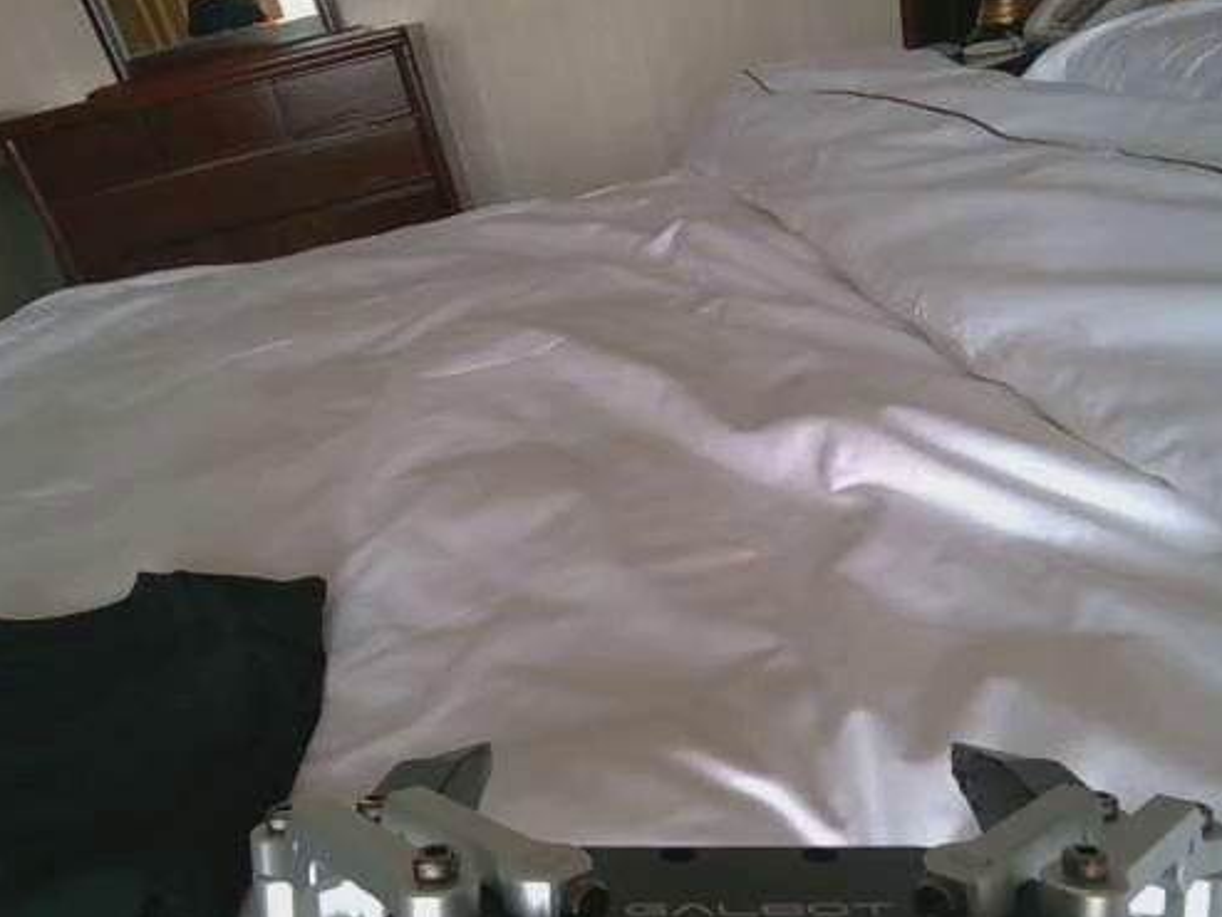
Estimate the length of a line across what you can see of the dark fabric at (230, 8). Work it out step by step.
Actual size: about 20.9 cm
Endpoints: (188, 19), (256, 2)
Size in the image = sqrt((256 - 188)^2 + (19 - 2)^2) = 70 px
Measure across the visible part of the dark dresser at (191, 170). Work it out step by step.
Actual size: about 113.2 cm
Endpoints: (39, 206), (430, 114)
Size in the image = sqrt((430 - 39)^2 + (206 - 114)^2) = 402 px
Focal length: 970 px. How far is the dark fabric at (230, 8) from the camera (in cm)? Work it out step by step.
Distance = focal length * actual size / size in the image = 970 * 20.9 / 70 = 289.6 cm
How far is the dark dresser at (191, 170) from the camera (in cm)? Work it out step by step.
Distance = focal length * actual size / size in the image = 970 * 113.2 / 402 = 273.1 cm
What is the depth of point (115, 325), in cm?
124.6
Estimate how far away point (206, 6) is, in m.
2.905
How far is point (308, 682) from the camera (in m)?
0.503
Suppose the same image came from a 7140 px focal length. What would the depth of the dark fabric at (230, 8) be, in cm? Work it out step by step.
Distance = focal length * actual size / size in the image = 7140 * 20.9 / 70 = 2131.8 cm
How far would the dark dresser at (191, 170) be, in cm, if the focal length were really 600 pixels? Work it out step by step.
Distance = focal length * actual size / size in the image = 600 * 113.2 / 402 = 169.0 cm
